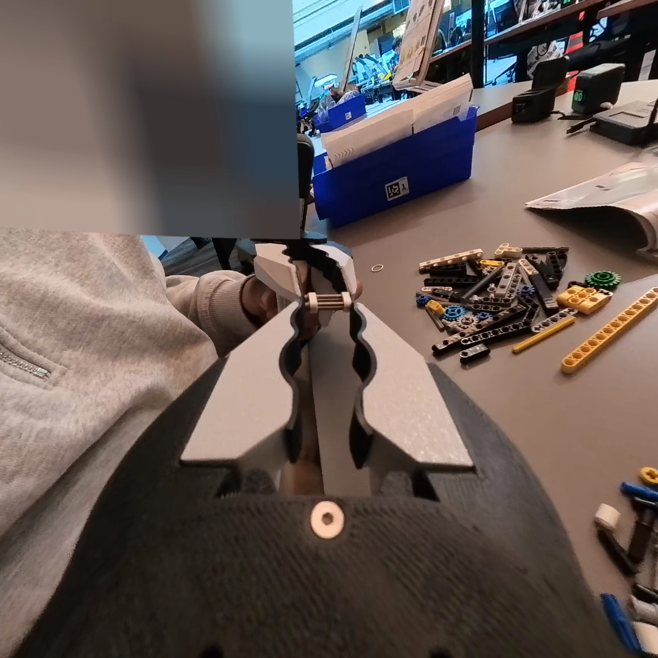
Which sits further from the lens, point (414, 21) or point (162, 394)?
point (414, 21)
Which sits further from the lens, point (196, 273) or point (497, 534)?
point (196, 273)
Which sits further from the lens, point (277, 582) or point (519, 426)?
point (519, 426)
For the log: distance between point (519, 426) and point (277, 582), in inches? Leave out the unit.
7
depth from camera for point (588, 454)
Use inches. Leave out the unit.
6
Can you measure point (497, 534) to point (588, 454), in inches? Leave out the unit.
6
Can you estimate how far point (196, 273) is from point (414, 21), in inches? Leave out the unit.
99
